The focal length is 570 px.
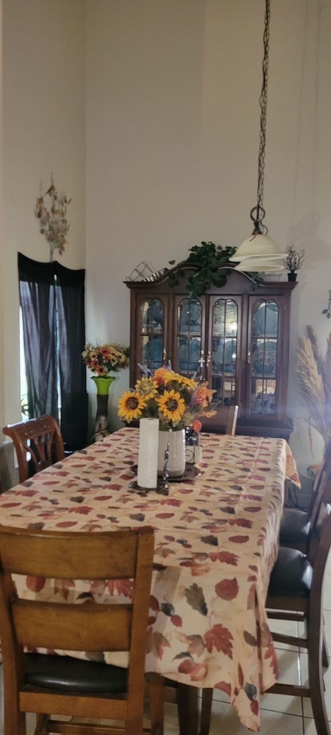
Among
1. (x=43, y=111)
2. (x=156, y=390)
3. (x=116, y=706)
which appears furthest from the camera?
(x=43, y=111)

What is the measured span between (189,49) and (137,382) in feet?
11.6

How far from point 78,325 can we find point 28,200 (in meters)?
1.19

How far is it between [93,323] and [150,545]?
3.77 m

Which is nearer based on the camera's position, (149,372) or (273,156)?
(149,372)

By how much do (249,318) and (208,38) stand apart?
2.28 m

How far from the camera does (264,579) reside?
1501mm

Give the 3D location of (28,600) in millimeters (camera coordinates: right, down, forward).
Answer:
(-303, 517, 1252)

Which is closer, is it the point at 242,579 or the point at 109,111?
the point at 242,579

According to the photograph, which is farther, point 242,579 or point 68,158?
point 68,158

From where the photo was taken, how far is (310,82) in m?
4.25

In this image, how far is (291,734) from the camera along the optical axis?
1909 millimetres

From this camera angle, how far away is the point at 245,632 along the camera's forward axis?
128 cm

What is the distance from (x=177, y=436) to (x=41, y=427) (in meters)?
0.74

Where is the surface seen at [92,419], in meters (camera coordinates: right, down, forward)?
(-0.62, 0.45, 4.85)

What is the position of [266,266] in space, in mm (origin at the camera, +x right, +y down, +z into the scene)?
(500, -499, 2797)

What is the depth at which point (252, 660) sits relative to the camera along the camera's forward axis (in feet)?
4.18

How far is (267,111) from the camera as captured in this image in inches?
171

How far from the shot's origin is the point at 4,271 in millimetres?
3455

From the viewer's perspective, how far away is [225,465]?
2.36 metres

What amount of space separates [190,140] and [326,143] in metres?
1.05

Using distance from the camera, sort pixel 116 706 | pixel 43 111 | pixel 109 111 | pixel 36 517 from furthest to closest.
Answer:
pixel 109 111 → pixel 43 111 → pixel 36 517 → pixel 116 706

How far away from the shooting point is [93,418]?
4859 millimetres
